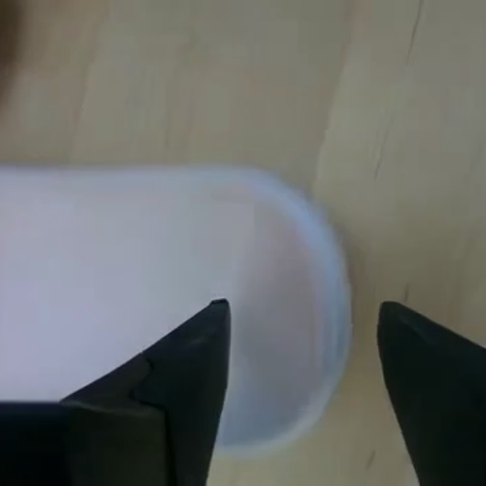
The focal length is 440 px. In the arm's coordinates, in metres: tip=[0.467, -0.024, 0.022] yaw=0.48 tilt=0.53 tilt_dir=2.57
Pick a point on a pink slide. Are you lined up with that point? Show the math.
Pink slide: pixel (12, 274)
Where the gripper would land: (305, 321)
Gap right in the image ≈ -0.107 m
Gap up in the image ≈ 0.015 m
Image right, in the arm's axes = (cos(yaw), sin(yaw)) = (cos(0.48), sin(0.48)) = (0.887, 0.462)
Image up, in the arm's axes = (-sin(yaw), cos(yaw)) = (-0.462, 0.887)
Move = gap right × image right + gap up × image up = -0.107 × (0.887, 0.462) + 0.015 × (-0.462, 0.887) = (-0.102, -0.036) m
Target = tip + move = (0.467, -0.024) + (-0.102, -0.036) = (0.365, -0.060) m
Distance to move = √((-0.102)² + (-0.036)²) = 0.108 m
Lined up (within 0.02 m)? 0.108 ≥ 0.02, so no
